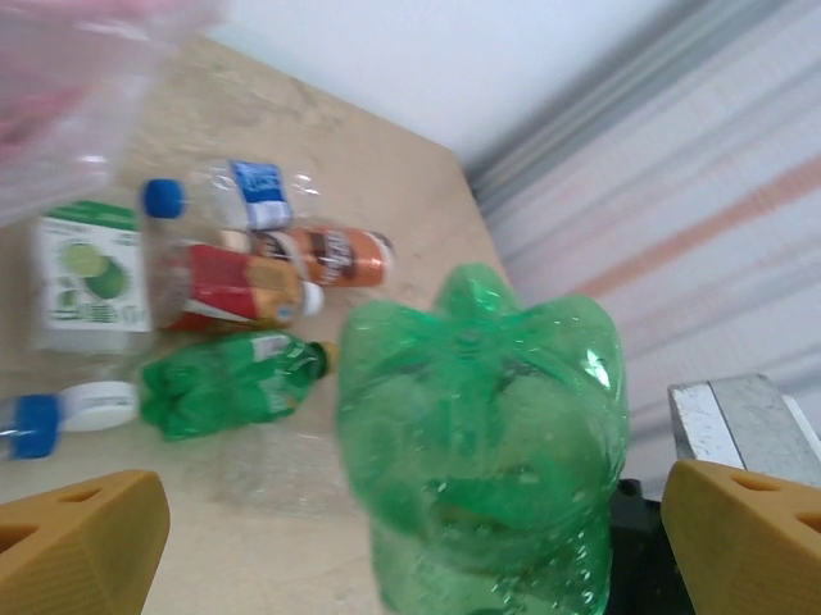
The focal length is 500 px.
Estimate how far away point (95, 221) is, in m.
0.32
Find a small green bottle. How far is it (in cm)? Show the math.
Position in the image: (225, 385)
Opposite edges: (224, 336), (243, 424)
Size in the image = sqrt((243 - 224)**2 + (424 - 336)**2) = 90 px
Physical size ~ 6.2 cm
Depth = focal length * physical size / size in the image = 500 * 6.2 / 90 = 34.4 cm
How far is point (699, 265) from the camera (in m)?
0.69
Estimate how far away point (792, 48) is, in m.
0.63
